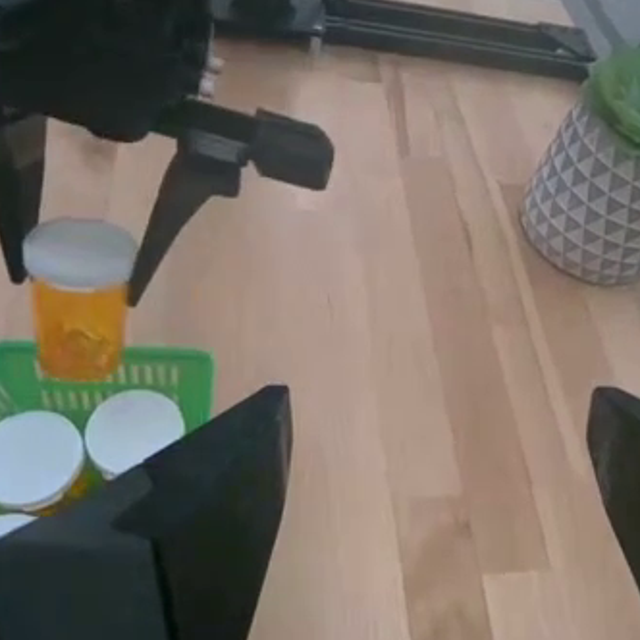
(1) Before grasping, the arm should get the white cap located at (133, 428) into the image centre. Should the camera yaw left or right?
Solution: left
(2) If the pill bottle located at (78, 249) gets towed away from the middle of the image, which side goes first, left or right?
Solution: left
